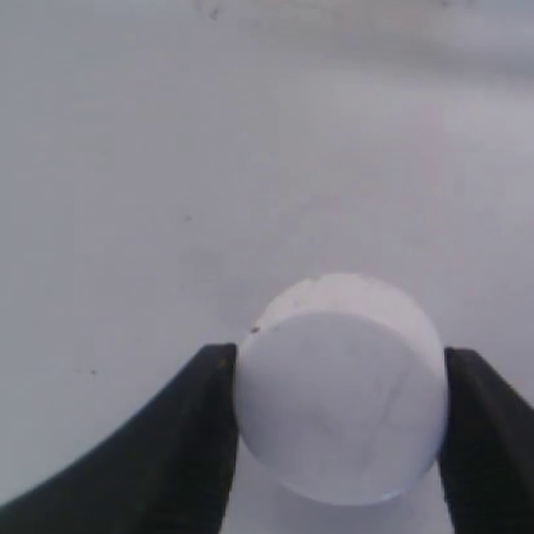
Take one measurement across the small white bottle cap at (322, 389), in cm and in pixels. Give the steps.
Real size ≈ 3.6 cm
Edges: (234, 389), (447, 389)
Size in pixels = 447 − 234 = 213 px
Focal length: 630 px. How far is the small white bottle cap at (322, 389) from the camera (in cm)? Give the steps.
Depth = focal length × real size / size in pixels = 630 × 3.6 / 213 = 10.6 cm
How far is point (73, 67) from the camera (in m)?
0.14
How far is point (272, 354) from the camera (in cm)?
10.5
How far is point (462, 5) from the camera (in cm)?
12.5
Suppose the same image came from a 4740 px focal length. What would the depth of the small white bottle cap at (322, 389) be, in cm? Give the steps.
Depth = focal length × real size / size in pixels = 4740 × 3.6 / 213 = 80.1 cm
